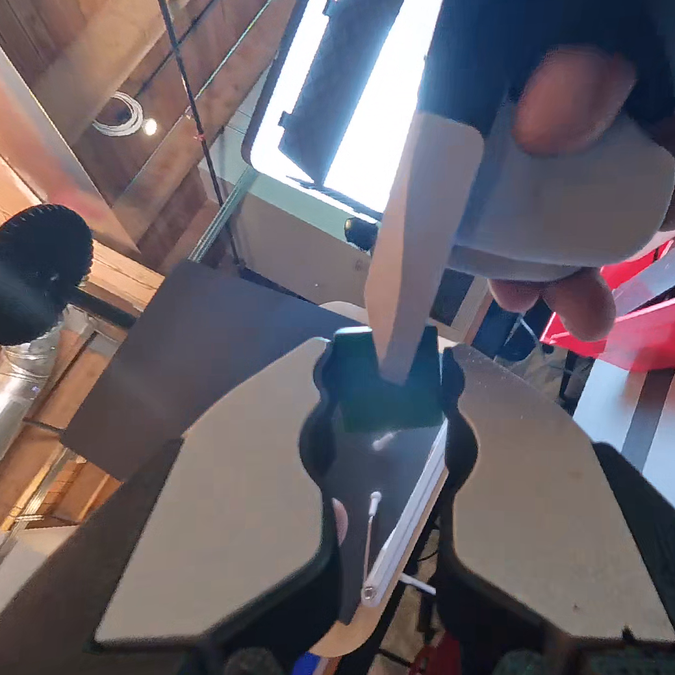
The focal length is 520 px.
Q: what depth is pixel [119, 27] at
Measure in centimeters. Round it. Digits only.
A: 348
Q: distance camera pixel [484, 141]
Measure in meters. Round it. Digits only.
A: 0.11
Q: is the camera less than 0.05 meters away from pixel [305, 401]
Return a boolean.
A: False
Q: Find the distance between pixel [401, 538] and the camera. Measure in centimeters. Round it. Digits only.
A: 48
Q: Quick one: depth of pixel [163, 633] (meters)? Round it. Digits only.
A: 0.06
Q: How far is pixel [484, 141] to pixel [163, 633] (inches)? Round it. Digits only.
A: 4
